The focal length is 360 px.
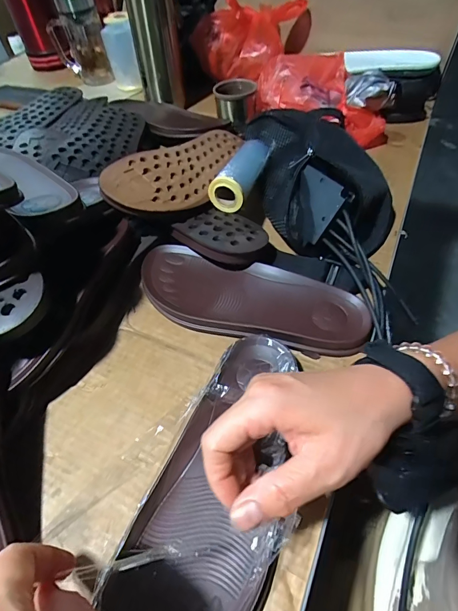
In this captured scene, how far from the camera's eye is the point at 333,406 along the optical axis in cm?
20.2

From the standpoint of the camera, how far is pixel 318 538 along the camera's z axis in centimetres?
25.2

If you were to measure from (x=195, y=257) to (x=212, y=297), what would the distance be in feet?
0.217

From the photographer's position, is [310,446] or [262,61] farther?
[262,61]

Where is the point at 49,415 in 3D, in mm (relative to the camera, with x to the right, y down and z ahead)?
(-160, 98, 318)

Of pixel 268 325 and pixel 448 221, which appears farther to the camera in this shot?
pixel 448 221

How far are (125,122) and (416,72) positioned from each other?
0.521 m

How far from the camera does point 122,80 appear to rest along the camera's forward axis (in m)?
0.756

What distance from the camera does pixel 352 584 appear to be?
36.5 centimetres

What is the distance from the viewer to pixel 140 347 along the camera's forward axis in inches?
14.08

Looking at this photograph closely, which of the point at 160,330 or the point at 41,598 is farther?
the point at 160,330

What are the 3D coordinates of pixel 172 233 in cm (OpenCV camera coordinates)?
(-6.7, -8.5, 42.0)

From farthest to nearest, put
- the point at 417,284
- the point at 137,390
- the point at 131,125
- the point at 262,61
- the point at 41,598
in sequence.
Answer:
the point at 417,284 → the point at 262,61 → the point at 131,125 → the point at 137,390 → the point at 41,598

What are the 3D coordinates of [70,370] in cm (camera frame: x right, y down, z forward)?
(-14.8, 6.1, 33.4)

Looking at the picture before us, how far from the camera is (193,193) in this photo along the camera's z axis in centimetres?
42.4

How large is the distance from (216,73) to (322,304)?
58.8cm

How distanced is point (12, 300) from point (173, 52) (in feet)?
1.838

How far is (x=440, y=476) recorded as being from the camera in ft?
0.736

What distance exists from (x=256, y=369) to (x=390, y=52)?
0.672 metres

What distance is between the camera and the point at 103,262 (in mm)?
366

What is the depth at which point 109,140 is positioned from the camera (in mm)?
507

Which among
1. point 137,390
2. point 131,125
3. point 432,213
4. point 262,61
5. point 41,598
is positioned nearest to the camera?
point 41,598

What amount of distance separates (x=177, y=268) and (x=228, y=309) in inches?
3.46
